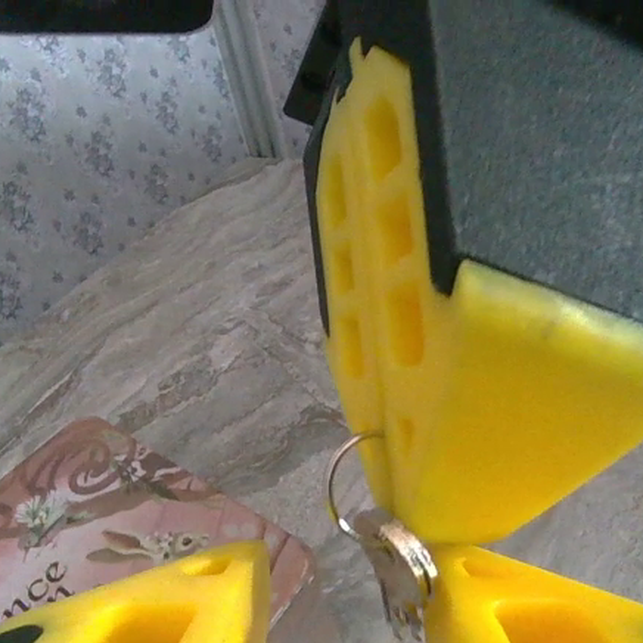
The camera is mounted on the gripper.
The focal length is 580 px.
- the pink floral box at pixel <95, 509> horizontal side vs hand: left
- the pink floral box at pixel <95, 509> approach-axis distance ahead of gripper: 14.8 centimeters
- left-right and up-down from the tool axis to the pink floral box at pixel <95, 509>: 11.9 centimeters left, 11.5 centimeters down
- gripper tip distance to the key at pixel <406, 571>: 1.9 centimeters
